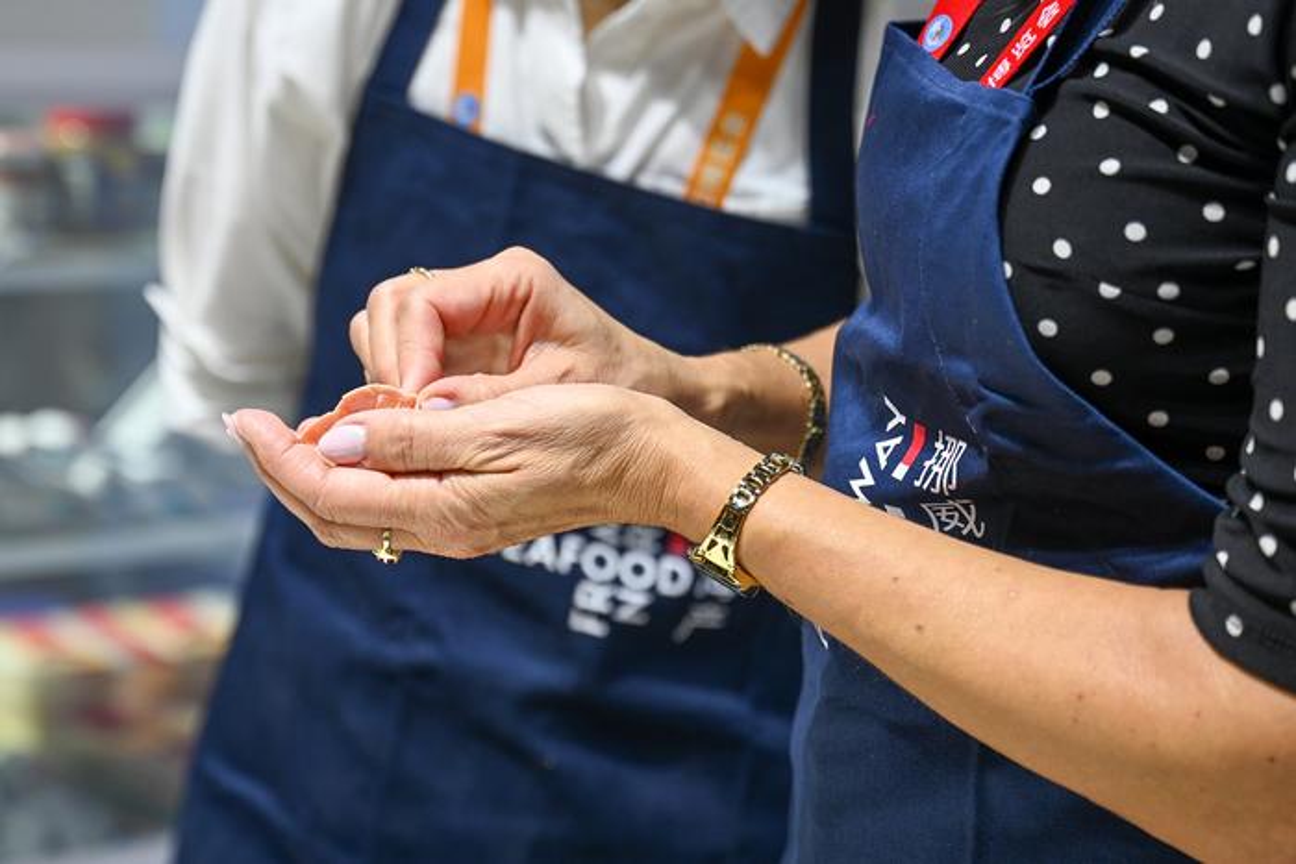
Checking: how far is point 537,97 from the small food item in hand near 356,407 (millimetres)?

366 millimetres

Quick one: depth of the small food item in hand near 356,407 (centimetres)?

100.4 centimetres

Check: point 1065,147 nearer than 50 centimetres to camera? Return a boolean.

false

